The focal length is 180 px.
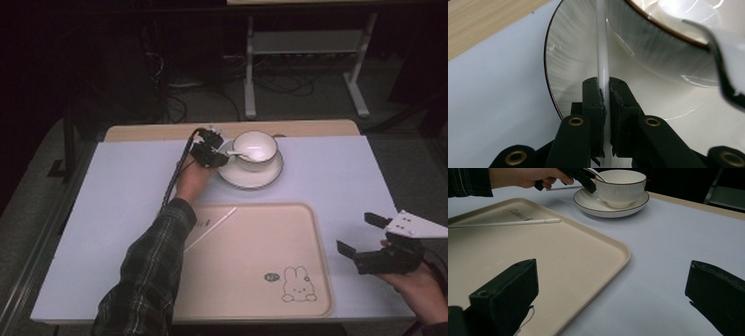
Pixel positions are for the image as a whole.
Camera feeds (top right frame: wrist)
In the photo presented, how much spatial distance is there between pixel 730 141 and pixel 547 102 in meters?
0.124

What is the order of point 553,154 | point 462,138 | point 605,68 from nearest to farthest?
point 553,154, point 605,68, point 462,138

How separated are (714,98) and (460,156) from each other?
18.3 centimetres

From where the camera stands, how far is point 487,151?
0.121m

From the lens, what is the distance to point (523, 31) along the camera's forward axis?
0.158m

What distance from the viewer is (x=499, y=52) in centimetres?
14.9

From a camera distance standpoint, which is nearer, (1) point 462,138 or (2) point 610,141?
(2) point 610,141

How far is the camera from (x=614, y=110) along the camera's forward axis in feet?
0.274

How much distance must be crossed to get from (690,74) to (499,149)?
12.5 cm

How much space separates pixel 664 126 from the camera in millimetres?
69

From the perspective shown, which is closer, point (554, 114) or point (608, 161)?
point (608, 161)

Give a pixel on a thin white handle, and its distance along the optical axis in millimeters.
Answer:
[601, 52], 105 millimeters

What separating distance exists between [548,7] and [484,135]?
122 millimetres

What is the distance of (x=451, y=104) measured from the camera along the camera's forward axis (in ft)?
0.433

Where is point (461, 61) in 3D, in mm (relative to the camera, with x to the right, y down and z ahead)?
(-113, -19, 145)

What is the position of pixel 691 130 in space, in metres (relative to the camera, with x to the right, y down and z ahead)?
(0.064, 0.031, 0.126)

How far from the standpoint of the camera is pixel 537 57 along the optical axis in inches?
5.86

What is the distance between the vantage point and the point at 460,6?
0.616 feet
